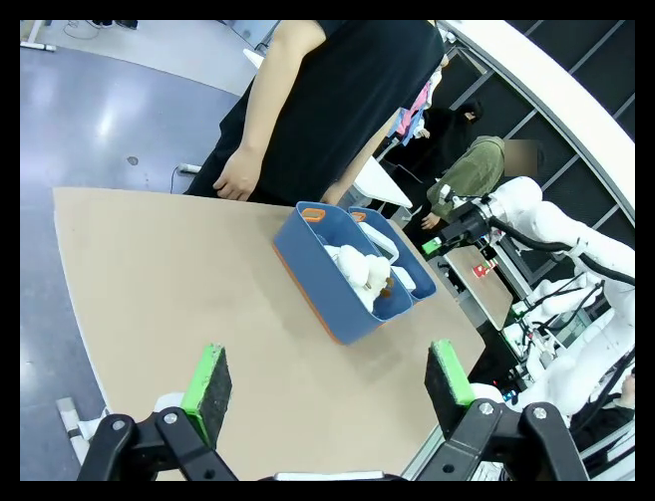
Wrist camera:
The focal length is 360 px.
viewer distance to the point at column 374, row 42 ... 0.70 m
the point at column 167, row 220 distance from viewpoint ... 0.53 m
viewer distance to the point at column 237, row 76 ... 3.83 m
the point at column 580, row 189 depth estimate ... 3.67 m
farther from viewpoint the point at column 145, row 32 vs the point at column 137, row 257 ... the point at column 145, row 32
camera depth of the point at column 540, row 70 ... 3.75 m
